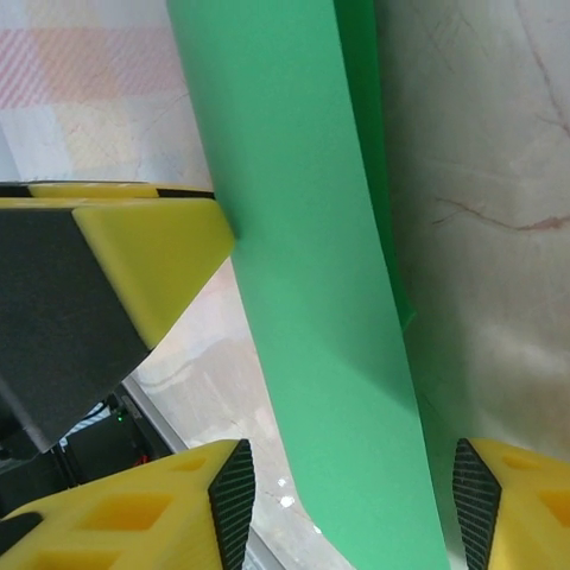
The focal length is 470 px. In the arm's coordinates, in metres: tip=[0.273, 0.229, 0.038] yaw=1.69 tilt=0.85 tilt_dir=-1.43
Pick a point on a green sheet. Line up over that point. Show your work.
Green sheet: pixel (263, 62)
Going straight down, the gripper lands at: (421, 414)
Offset right in the picture ≈ -0.049 m
Offset up in the picture ≈ 0.071 m
Picture right, in the arm's axes = (cos(yaw), sin(yaw)) = (cos(1.69), sin(1.69)) = (-0.119, 0.993)
Picture up, in the arm's axes = (-sin(yaw), cos(yaw)) = (-0.993, -0.119)
Move = offset right · picture right + offset up · picture up = -0.049 · (-0.119, 0.993) + 0.071 · (-0.993, -0.119) = (-0.065, -0.057) m
New position = tip + move = (0.273, 0.229) + (-0.065, -0.057) = (0.208, 0.172) m
Length of the move = √((-0.065)² + (-0.057)²) = 0.086 m
Lined up before the move (within 0.02 m)? 0.086 ≥ 0.02, so no
